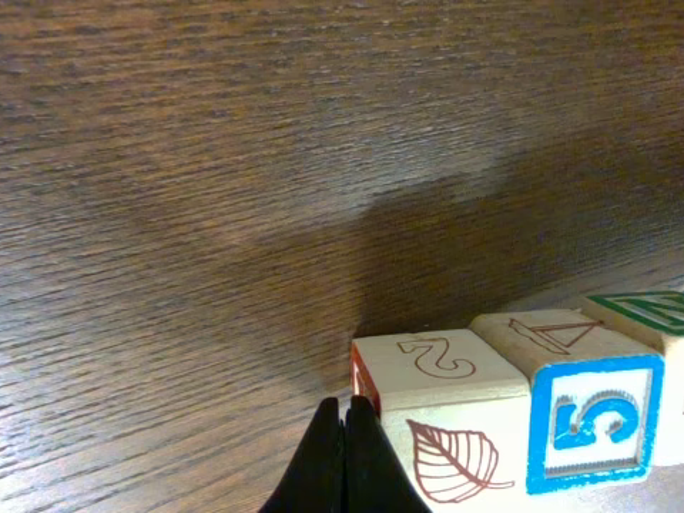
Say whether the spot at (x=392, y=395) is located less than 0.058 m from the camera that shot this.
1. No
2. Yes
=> 1. No
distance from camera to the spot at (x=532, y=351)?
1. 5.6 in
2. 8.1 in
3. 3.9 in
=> 3. 3.9 in
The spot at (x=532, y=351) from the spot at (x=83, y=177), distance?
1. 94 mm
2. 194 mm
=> 1. 94 mm
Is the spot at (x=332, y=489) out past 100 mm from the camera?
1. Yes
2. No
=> 2. No
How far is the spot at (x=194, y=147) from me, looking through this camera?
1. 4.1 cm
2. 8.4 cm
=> 2. 8.4 cm
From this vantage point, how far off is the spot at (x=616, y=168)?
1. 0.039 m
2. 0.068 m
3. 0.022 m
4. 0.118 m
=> 4. 0.118 m
